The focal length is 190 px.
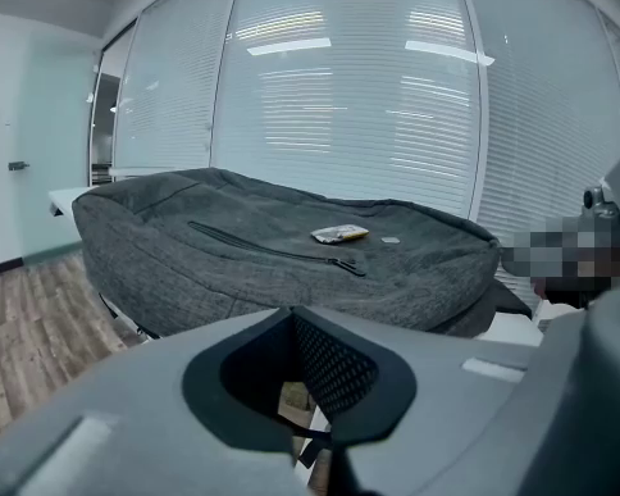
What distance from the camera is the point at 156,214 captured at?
6.09 inches

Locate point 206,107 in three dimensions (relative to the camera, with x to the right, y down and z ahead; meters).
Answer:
(-0.491, -0.667, 0.695)

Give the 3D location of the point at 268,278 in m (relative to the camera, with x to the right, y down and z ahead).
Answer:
(-0.029, 0.022, 0.135)

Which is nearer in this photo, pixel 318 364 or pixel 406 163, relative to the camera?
pixel 318 364

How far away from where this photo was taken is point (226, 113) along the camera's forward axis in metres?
0.699

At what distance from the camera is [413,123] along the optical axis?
0.558 meters

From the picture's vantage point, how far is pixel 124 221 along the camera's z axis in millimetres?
115

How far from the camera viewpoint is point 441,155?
22.46 inches

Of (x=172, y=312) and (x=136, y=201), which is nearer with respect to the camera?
(x=172, y=312)

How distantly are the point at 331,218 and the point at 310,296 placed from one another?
0.686 ft

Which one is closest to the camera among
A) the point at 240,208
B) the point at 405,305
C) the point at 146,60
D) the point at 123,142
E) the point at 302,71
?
the point at 405,305

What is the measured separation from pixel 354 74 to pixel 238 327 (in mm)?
834

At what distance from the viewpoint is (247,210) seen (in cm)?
24.0

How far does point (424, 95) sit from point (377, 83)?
17.8 cm

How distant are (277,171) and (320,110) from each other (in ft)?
0.968

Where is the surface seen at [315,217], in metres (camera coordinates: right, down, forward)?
(0.010, -0.051, 0.317)

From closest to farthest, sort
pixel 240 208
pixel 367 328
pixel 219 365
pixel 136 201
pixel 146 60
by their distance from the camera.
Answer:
1. pixel 219 365
2. pixel 367 328
3. pixel 136 201
4. pixel 240 208
5. pixel 146 60

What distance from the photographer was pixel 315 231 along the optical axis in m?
0.261

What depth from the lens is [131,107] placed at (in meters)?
0.827

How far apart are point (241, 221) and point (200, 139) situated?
33.98 inches

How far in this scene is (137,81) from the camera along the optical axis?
747 mm

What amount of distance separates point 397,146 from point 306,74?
0.453 metres

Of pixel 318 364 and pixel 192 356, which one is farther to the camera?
pixel 318 364
